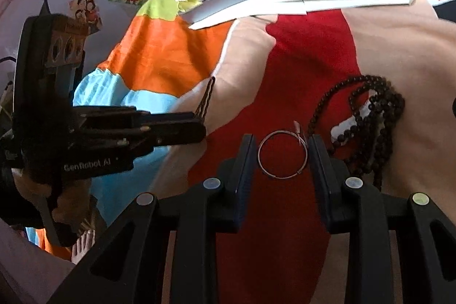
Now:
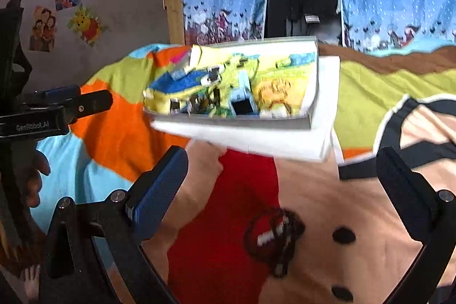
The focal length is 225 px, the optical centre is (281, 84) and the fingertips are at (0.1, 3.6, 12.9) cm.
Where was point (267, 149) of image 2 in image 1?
[329, 0]
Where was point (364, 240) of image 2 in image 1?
out of view
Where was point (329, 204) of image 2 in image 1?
[434, 60]
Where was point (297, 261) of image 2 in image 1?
[398, 162]
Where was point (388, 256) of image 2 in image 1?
out of view
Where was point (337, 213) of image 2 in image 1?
[450, 72]
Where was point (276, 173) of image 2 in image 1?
[348, 29]
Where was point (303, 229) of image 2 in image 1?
[401, 105]
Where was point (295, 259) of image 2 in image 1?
[395, 159]
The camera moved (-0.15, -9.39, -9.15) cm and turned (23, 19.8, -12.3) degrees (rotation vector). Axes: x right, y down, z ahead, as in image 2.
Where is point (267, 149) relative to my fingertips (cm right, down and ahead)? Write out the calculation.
Same point in image 1: (329, 0)
Lens distortion: too large to triangulate
Estimated depth: about 35.5 cm
Right of the camera: about -2.4 cm
Down from the camera: about 10.6 cm
From the fingertips = (right, down, depth) - fingertips = (-2.4, 10.6, 35.5) - (0.1, 3.6, 12.9) = (-2.5, 7.0, 22.6) cm
Between the fingers? no
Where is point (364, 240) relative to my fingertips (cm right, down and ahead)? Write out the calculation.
Same point in image 1: out of view, so can't triangulate
Estimated depth: about 20.5 cm
Right of the camera: about 9.8 cm
Down from the camera: about 18.4 cm
From the fingertips = (right, down, depth) - fingertips = (9.8, 18.4, 20.5) - (0.1, 3.6, 12.9) = (9.7, 14.8, 7.6) cm
Between the fingers? no
